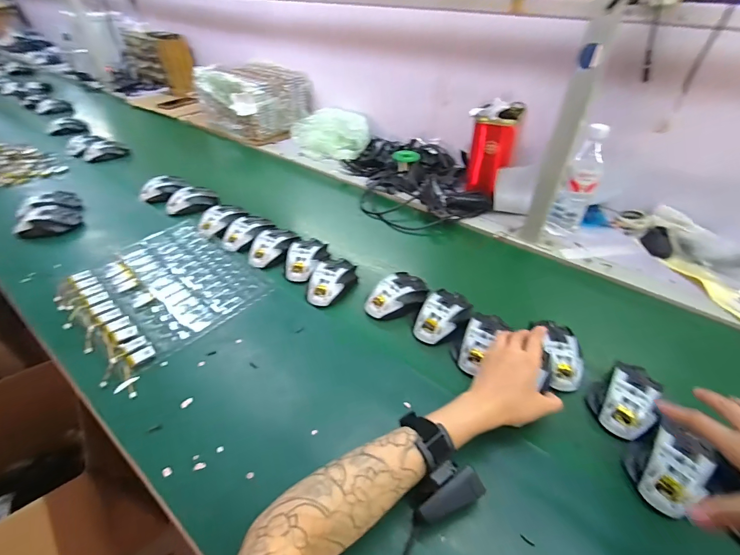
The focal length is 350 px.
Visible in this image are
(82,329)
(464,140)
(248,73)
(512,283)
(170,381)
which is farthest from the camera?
(248,73)

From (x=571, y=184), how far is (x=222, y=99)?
3.371 feet

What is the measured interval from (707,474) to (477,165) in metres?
0.670

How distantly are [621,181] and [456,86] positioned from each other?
51.2cm

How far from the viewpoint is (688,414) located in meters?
0.328

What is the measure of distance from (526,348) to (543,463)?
13.0cm

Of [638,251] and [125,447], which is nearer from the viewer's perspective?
[125,447]

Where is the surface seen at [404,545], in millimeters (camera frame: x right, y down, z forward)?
(34, 257, 340)

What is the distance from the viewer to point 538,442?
1.396 ft

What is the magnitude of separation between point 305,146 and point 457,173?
19.08 inches

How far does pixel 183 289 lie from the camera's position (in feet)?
2.033

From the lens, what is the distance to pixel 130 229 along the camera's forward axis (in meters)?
0.780

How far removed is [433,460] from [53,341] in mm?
562

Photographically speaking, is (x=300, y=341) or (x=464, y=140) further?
(x=464, y=140)

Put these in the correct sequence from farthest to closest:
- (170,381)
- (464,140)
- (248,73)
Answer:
(248,73), (464,140), (170,381)

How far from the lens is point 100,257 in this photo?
68.8 cm

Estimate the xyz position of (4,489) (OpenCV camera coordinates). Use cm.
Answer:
(-100.9, 58.6, 99.9)

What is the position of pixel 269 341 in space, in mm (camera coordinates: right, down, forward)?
(-150, 95, 530)

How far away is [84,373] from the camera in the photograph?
488 millimetres

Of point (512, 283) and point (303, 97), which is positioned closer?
point (512, 283)

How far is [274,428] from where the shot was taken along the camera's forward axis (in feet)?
1.423

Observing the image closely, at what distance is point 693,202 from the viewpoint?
0.754 meters

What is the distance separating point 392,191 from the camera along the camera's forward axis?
891mm
